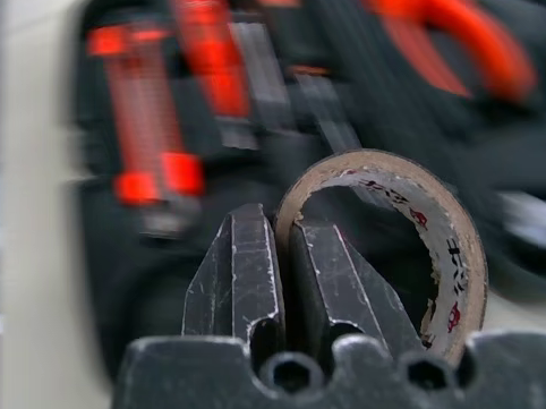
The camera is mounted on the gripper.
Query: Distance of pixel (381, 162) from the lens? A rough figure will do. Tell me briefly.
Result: Looks like 10 cm.
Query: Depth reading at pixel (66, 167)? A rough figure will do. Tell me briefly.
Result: About 23 cm from the camera.
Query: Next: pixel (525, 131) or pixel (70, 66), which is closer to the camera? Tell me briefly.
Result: Going with pixel (525, 131).
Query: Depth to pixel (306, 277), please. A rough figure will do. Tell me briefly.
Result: Around 7 cm.
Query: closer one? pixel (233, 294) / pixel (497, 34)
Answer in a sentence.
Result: Pixel (233, 294) is nearer.
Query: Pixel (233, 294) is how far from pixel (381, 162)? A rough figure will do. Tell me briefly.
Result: Straight line: 5 cm.
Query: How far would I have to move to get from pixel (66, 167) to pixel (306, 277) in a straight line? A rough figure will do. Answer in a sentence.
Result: I'd say 20 cm.
